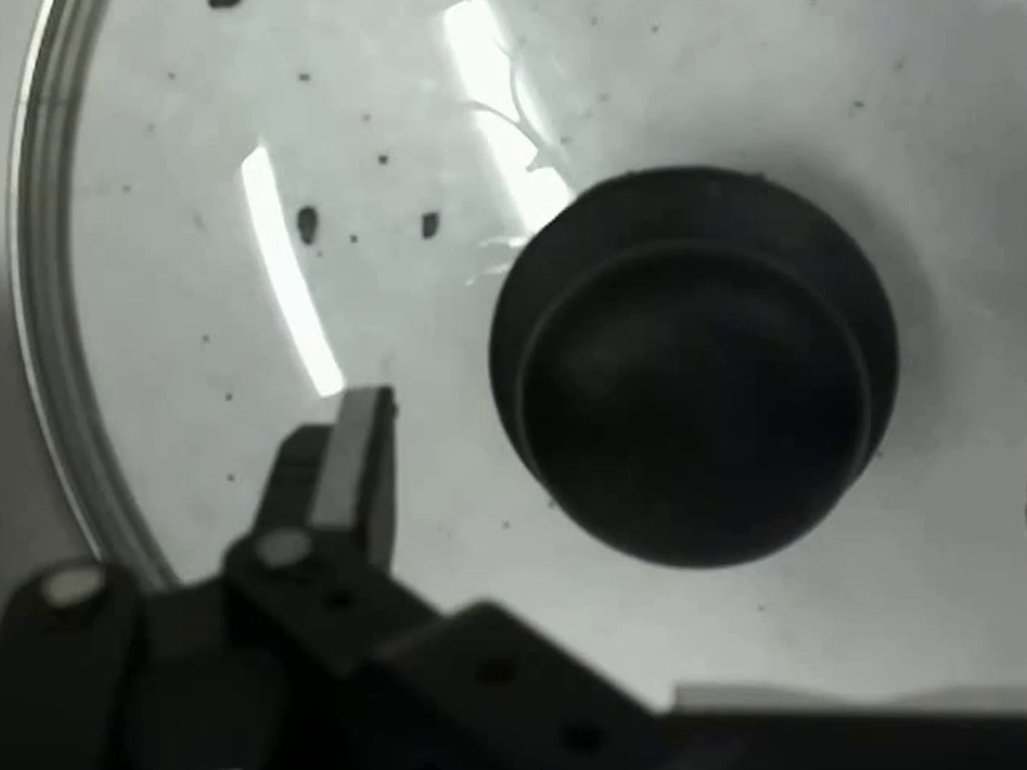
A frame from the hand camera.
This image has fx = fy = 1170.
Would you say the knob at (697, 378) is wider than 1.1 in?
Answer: Yep
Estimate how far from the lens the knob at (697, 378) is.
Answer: It's roughly 6.2 in from the lens.
